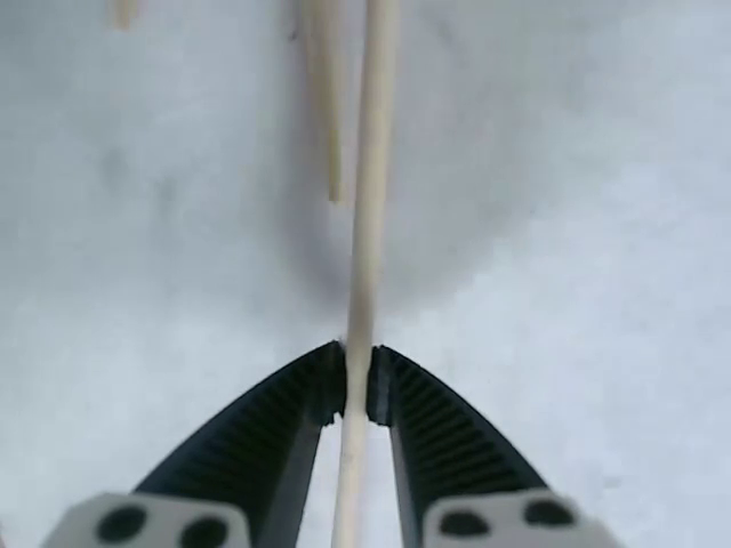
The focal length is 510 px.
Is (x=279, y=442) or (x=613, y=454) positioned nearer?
(x=279, y=442)

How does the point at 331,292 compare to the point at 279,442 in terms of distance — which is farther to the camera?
the point at 331,292

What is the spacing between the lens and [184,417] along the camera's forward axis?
169 mm

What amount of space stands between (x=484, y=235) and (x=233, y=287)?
7.4cm

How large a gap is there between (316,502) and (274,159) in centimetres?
11.8

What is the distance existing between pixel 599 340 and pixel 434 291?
2.10 inches

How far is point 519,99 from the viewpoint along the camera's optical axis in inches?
5.16

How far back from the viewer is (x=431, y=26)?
124 mm

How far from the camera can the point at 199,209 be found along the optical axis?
14.1cm

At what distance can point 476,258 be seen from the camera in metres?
0.149

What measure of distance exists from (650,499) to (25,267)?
0.724 feet

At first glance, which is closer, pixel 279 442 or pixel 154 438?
pixel 279 442

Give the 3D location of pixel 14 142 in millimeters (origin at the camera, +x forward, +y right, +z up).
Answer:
(132, -94, 34)

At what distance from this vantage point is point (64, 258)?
0.148 meters

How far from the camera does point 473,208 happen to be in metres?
0.142

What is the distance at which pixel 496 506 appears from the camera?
0.078 metres

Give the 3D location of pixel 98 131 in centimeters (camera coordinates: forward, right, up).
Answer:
(13.2, -7.1, 3.6)
